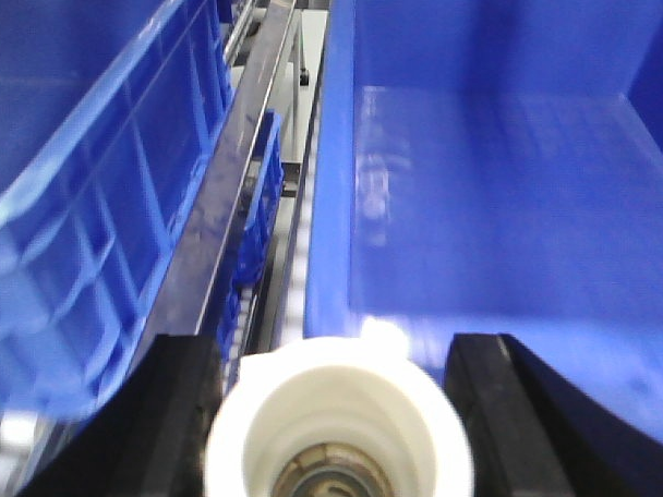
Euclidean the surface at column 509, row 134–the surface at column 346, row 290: 412 millimeters.
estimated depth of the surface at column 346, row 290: 212 millimeters.
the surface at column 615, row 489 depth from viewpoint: 68 millimeters.
